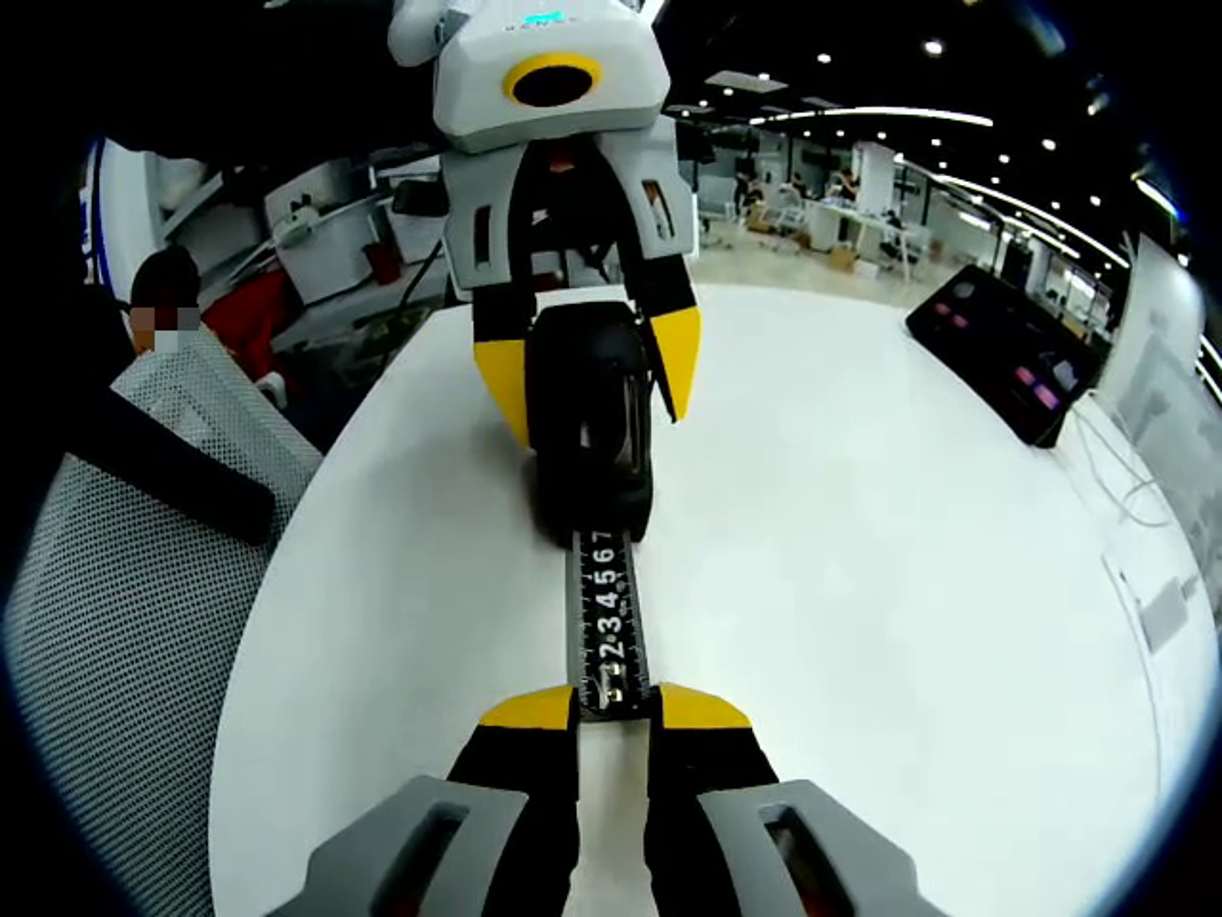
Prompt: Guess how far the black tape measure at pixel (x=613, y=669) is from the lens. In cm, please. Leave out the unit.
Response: 12.3

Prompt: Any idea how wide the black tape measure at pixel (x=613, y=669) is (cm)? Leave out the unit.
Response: 2.3

